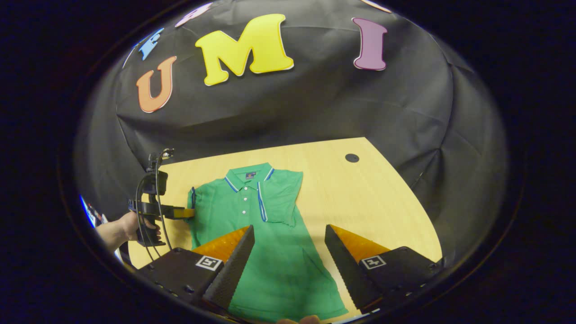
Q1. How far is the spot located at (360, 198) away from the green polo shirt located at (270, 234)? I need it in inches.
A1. 10.4

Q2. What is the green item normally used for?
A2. Wearing on the upper body

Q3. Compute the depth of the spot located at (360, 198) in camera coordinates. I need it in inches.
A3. 14.3

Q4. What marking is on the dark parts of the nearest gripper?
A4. Black and white square markers

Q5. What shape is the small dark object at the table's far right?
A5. Round

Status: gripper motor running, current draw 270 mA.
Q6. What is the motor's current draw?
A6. The gripper motor is drawing 270 mA.

